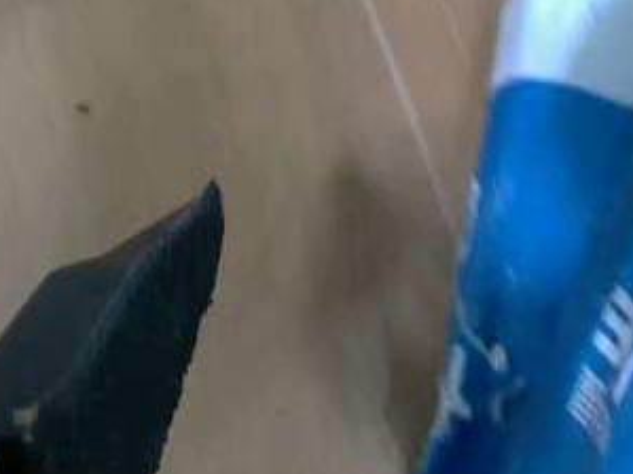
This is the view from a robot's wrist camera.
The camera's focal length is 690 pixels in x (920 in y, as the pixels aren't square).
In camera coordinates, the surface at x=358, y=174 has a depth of 7 inches.
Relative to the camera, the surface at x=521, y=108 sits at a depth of 6 inches.
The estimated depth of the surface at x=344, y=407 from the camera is 7 inches.
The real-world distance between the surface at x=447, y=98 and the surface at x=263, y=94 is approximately 2 inches.
